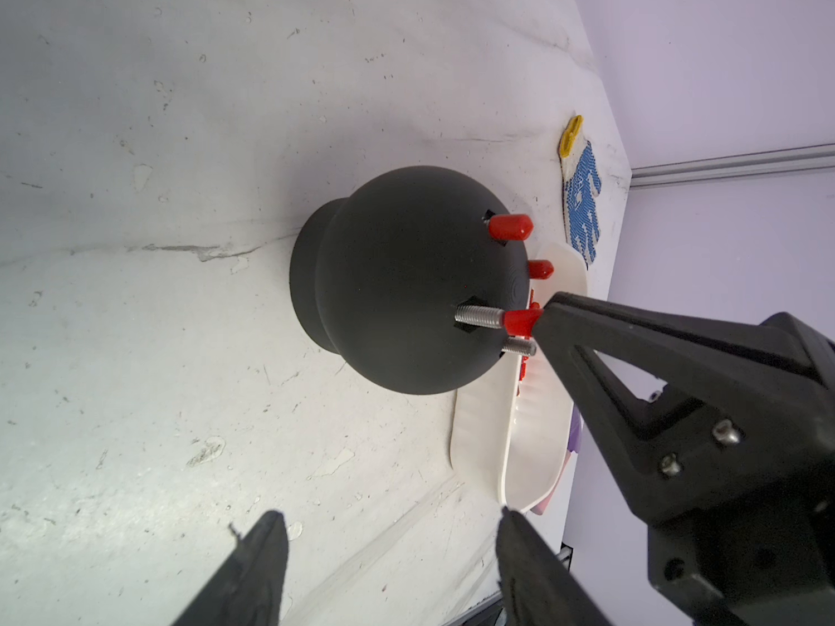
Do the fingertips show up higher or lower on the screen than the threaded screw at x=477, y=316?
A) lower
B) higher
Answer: A
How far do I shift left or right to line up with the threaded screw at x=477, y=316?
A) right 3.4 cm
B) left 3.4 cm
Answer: A
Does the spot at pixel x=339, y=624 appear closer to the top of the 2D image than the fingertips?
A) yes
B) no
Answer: B
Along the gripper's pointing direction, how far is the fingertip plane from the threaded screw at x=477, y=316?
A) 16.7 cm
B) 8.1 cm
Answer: B
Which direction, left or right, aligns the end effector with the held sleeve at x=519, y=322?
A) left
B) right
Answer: B
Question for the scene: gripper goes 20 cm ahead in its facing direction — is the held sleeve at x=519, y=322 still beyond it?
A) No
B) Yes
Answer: A
